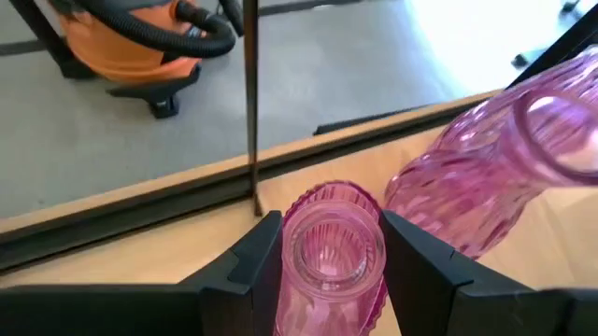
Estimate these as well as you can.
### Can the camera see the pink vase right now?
yes

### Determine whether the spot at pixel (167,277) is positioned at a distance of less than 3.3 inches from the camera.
no

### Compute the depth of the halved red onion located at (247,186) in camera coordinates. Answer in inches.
no halved red onion in this image

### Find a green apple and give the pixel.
green apple not visible

